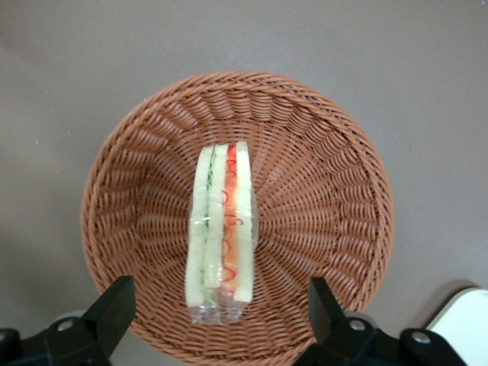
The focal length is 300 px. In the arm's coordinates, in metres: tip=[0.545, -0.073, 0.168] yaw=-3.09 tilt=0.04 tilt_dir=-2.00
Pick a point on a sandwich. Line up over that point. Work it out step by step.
Sandwich: at (221, 232)
Spot straight below the gripper: (228, 246)
Gap right in the picture ≈ -0.006 m
Gap up in the picture ≈ 0.007 m
Picture right, in the arm's axes = (cos(yaw), sin(yaw)) = (cos(-3.09), sin(-3.09)) = (-0.999, -0.052)
Picture up, in the arm's axes = (-sin(yaw), cos(yaw)) = (0.052, -0.999)
Move = gap right * picture right + gap up * picture up = -0.006 * (-0.999, -0.052) + 0.007 * (0.052, -0.999) = (0.006, -0.007) m
Goal = tip + move = (0.545, -0.073) + (0.006, -0.007) = (0.551, -0.080) m
Length of the move = sqrt(0.006^2 + (-0.007)^2) = 0.009 m
Lined up to begin with (within 0.02 m)? 0.009 < 0.02, so yes
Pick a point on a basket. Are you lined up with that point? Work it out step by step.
Basket: at (320, 175)
Spot straight below the gripper: (228, 246)
Gap right in the picture ≈ 0.095 m
Gap up in the picture ≈ 0.043 m
Picture right, in the arm's axes = (cos(yaw), sin(yaw)) = (cos(-3.09), sin(-3.09)) = (-0.999, -0.052)
Picture up, in the arm's axes = (-sin(yaw), cos(yaw)) = (0.052, -0.999)
Move = gap right * picture right + gap up * picture up = 0.095 * (-0.999, -0.052) + 0.043 * (0.052, -0.999) = (-0.093, -0.048) m
Goal = tip + move = (0.545, -0.073) + (-0.093, -0.048) = (0.452, -0.121) m
Length of the move = sqrt((-0.093)^2 + (-0.048)^2) = 0.105 m
Lined up (within 0.02 m)? 0.105 >= 0.02, so no
